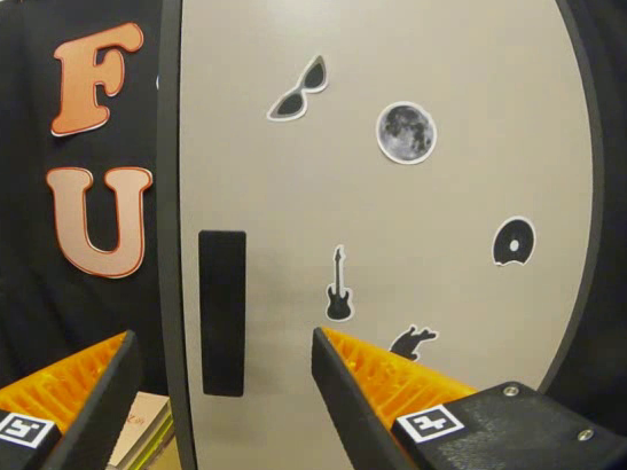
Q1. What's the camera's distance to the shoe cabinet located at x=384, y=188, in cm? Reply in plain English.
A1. The shoe cabinet located at x=384, y=188 appears at a camera distance of 25.6 cm.

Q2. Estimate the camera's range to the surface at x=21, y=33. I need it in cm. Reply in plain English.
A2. The estimated depth of the surface at x=21, y=33 from the camera is 71.4 cm.

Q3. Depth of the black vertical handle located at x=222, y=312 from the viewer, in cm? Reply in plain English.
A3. The camera is separated from the black vertical handle located at x=222, y=312 by 26.7 cm.

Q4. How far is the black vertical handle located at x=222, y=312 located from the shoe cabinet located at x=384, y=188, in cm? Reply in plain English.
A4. The vector from the black vertical handle located at x=222, y=312 to the shoe cabinet located at x=384, y=188 has a length of 15.3 cm.

